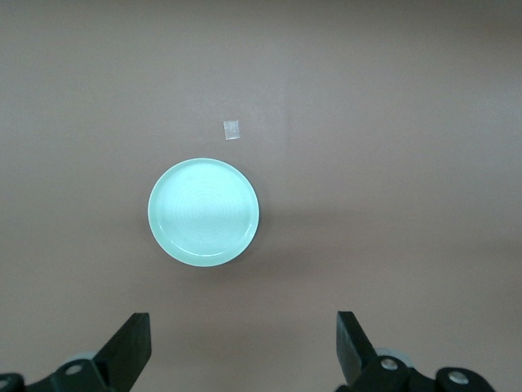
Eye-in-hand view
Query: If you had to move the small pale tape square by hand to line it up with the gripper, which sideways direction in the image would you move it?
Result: right
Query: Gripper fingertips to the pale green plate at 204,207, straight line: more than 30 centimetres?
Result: yes
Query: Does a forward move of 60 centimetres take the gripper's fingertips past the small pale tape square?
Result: yes
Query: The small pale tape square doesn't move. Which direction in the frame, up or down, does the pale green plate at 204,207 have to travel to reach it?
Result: up
